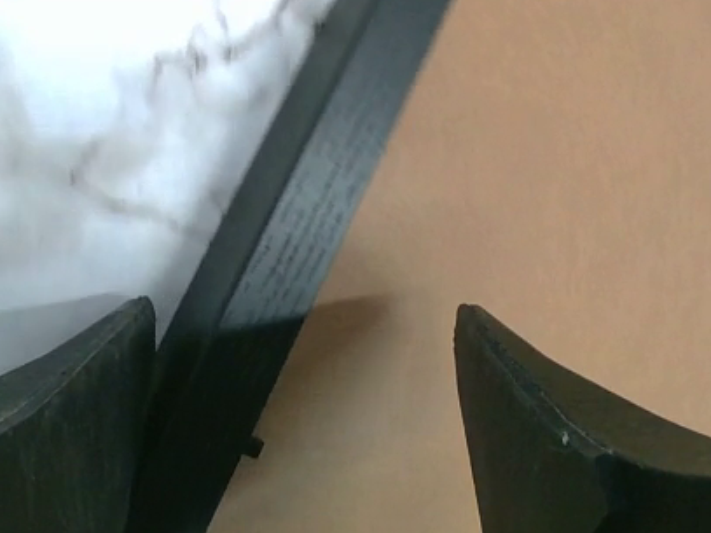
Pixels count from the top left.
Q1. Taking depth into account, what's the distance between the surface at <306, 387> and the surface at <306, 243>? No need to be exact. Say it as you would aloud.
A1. three centimetres

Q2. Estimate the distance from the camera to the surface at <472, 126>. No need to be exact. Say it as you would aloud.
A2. eighteen centimetres

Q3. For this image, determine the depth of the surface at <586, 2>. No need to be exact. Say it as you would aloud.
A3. twenty centimetres

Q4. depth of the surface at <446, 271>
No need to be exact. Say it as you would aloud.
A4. eighteen centimetres

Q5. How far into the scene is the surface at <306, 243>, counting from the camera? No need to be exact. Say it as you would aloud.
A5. sixteen centimetres

